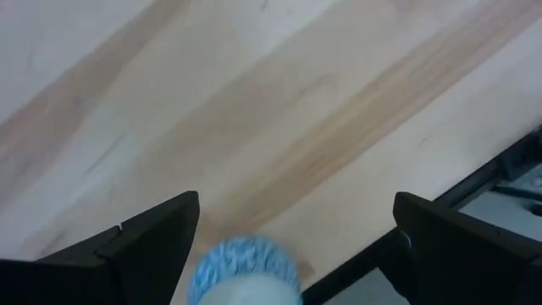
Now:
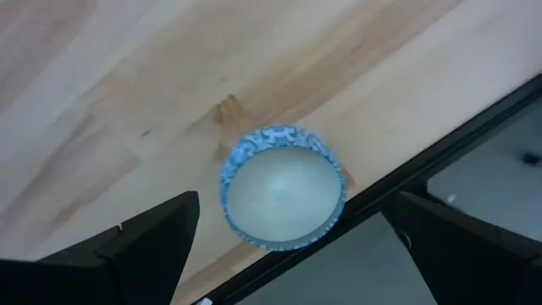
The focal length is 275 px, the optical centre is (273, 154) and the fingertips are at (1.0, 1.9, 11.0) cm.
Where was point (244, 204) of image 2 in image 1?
out of view
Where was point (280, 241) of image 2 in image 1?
out of view
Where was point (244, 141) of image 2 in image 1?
[209, 260]
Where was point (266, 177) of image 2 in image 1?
[228, 301]
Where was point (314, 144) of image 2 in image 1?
[273, 263]
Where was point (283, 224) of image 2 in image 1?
out of view
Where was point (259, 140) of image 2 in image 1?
[222, 265]
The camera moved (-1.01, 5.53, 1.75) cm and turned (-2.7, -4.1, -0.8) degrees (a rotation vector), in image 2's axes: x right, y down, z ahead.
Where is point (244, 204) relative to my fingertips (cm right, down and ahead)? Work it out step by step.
Match in image 1: out of view, so can't triangulate
Depth by eye ≈ 13.2 cm
Right of the camera = (x - centre x) × depth / focal length = (244 - 273) × 13.2 / 275 = -1.4 cm
Down from the camera = (y - centre y) × depth / focal length = (204 - 154) × 13.2 / 275 = 2.4 cm
Offset = (right, down, depth) - fingertips = (-1.4, 2.4, 13.2) - (1.0, 1.9, 11.0) = (-2.4, 0.5, 2.2) cm
Between the fingers? no
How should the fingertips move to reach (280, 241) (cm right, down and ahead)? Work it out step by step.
Match in image 1: out of view, so can't triangulate
Depth by eye ≈ 14.1 cm
Right of the camera = (x - centre x) × depth / focal length = (280 - 273) × 14.1 / 275 = 0.4 cm
Down from the camera = (y - centre y) × depth / focal length = (241 - 154) × 14.1 / 275 = 4.5 cm
Offset = (right, down, depth) - fingertips = (0.4, 4.5, 14.1) - (1.0, 1.9, 11.0) = (-0.6, 2.6, 3.1) cm
Between the fingers? no
